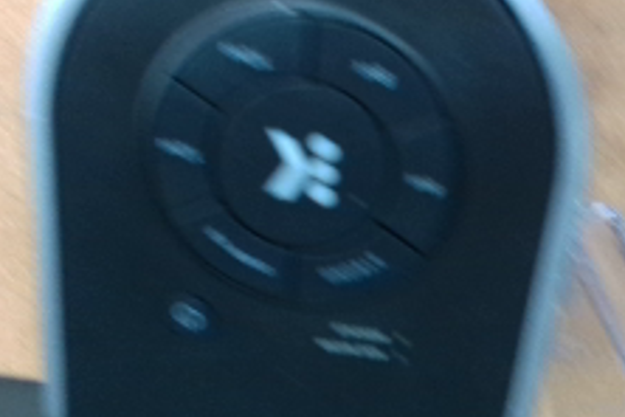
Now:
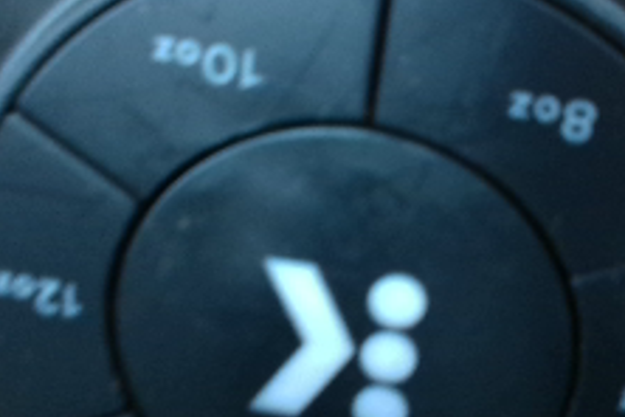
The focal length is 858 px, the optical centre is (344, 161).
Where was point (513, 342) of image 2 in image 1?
[372, 164]
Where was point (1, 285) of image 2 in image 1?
[170, 151]
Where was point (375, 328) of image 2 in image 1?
[320, 161]
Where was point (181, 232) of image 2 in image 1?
[243, 126]
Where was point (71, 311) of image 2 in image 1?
[202, 162]
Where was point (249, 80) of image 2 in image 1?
[271, 69]
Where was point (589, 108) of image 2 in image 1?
[394, 76]
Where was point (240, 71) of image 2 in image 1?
[267, 66]
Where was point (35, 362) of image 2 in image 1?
[183, 182]
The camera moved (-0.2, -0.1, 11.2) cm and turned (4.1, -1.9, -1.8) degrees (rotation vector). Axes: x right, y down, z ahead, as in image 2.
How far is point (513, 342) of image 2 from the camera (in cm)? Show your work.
Same point in image 1: (372, 164)
Lens distortion: small
With the camera's turn undone = (372, 164) rotated by (-4.1, 1.9, 1.8) degrees = (400, 227)
Parallax in y = 227 − 342 = -115 px
Pixels from centre = 227 − 161 = 66 px
Depth = (focal length × move down − pixels from centre × move ahead) / parallax = (858 × (-0.1) − 66 × 11.2) / (-115) = (-85.8 − 739.2) / (-115) = -825 / (-115) = 7.2 cm
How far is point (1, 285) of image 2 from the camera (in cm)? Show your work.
Same point in image 1: (170, 151)
Lens distortion: small
With the camera's turn undone = (170, 151) rotated by (-4.1, 1.9, 1.8) degrees = (199, 207)
Parallax in x = 199 − 1 = 198 px
Pixels from centre = 199 − 344 = -145 px
Depth = (focal length × move right − pixels from centre × move ahead) / parallax = (858 × (-0.2) − (-145) × 11.2) / 198 = (-171.6 − (-1624)) / 198 = 1452.4 / 198 = 7.3 cm
